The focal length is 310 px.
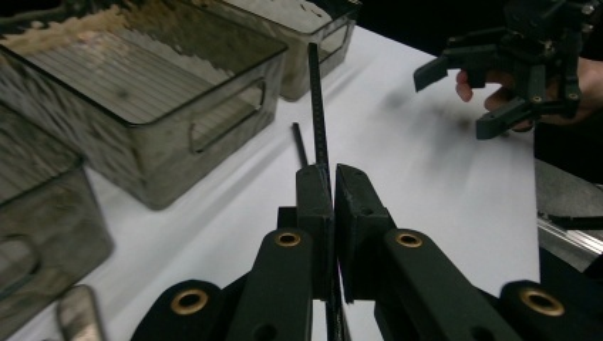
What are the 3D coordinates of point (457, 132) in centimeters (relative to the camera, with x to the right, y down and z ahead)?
(18.3, -4.3, 35.8)

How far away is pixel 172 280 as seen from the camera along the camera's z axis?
0.603 feet

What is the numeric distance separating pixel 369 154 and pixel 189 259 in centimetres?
18.7

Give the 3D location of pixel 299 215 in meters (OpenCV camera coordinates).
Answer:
(0.000, 0.012, 0.078)

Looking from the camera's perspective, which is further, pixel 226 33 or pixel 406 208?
pixel 226 33

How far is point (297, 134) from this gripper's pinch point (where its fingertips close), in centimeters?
18.9

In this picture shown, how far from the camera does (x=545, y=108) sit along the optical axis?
0.24 m

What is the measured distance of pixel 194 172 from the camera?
0.22 m

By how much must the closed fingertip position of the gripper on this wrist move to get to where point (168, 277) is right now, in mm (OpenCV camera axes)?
(-90, 58, 72)

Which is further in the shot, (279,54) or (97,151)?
(279,54)

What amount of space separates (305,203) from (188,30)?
0.29 m

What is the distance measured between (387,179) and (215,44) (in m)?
0.21

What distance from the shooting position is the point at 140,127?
0.525 feet

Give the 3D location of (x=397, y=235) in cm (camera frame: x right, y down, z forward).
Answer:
(2.3, 1.6, 7.3)

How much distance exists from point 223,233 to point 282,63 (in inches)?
5.73

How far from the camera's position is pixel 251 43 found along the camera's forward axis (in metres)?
0.27

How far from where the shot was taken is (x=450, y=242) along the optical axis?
243 mm

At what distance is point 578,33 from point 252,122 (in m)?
0.28

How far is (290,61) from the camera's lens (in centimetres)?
30.3

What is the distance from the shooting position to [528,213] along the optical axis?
0.932 ft

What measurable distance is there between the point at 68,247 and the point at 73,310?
0.04 metres

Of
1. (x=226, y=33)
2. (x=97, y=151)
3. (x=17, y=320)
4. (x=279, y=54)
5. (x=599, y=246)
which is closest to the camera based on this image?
(x=17, y=320)

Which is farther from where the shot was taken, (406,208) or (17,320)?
(406,208)

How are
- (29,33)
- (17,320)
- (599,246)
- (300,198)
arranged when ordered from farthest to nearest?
1. (599,246)
2. (29,33)
3. (17,320)
4. (300,198)

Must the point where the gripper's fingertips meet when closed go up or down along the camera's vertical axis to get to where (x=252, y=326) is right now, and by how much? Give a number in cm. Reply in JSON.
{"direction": "down", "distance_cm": 1.8}

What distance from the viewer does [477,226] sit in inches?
10.25

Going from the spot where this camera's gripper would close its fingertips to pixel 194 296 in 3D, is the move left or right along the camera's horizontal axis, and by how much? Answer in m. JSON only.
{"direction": "left", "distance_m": 0.031}
